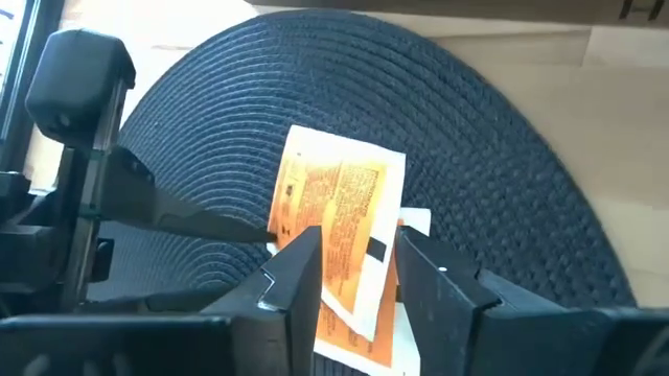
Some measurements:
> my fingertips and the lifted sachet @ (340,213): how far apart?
0.033 meters.
